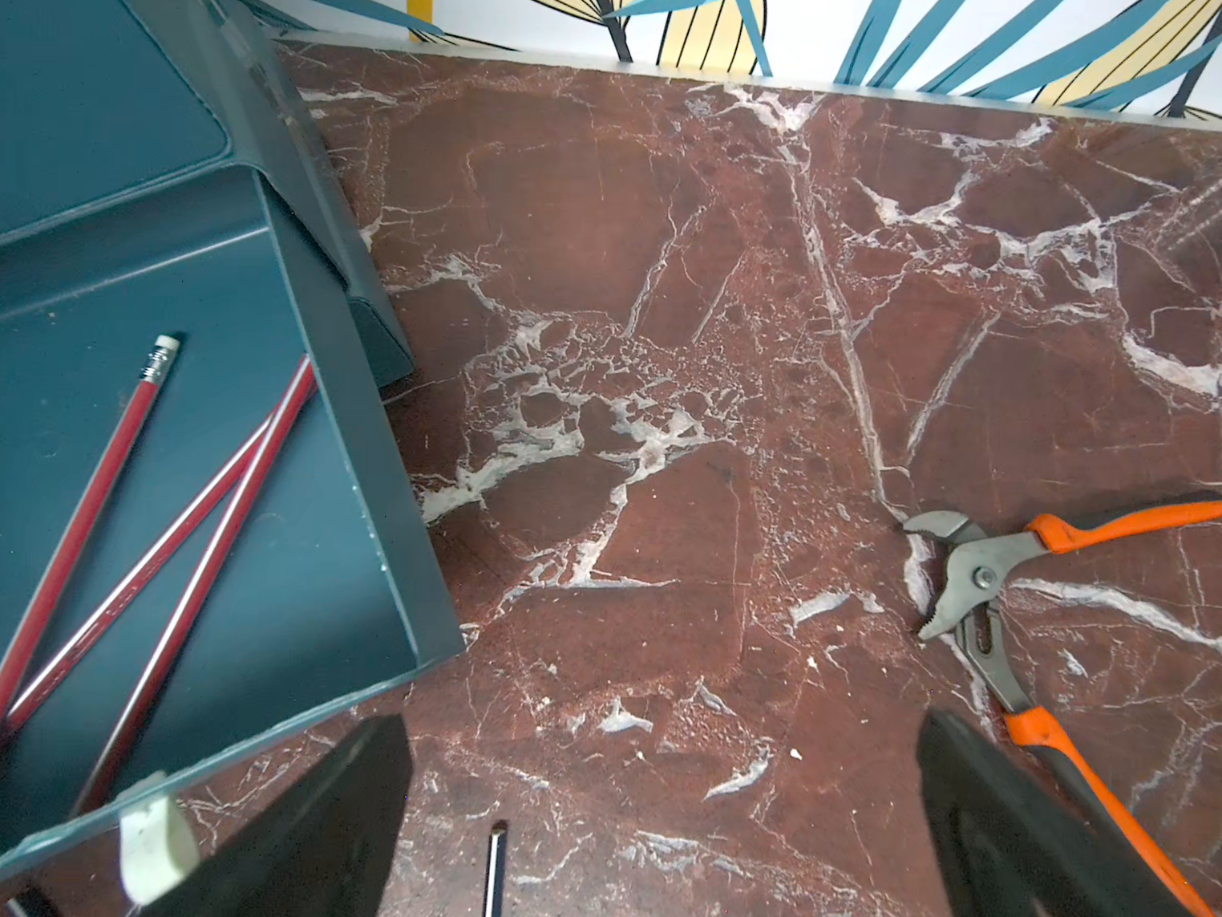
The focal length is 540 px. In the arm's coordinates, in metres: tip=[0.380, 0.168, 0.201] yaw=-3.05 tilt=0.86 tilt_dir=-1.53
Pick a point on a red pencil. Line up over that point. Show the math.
Red pencil: pixel (141, 403)
Spot straight below the gripper: (643, 702)
Offset right in the image ≈ -0.202 m
Offset up in the image ≈ 0.102 m
Image right, in the arm's axes = (cos(yaw), sin(yaw)) = (cos(-3.05), sin(-3.05)) = (-0.996, -0.091)
Image up, in the arm's axes = (-sin(yaw), cos(yaw)) = (0.091, -0.996)
Move = offset right × image right + offset up × image up = -0.202 × (-0.996, -0.091) + 0.102 × (0.091, -0.996) = (0.210, -0.083) m
New position = tip + move = (0.380, 0.168) + (0.210, -0.083) = (0.590, 0.085) m
Distance to move = √(0.210² + (-0.083)²) = 0.226 m
Lined up already (within 0.02 m)? 0.226 ≥ 0.02, so no
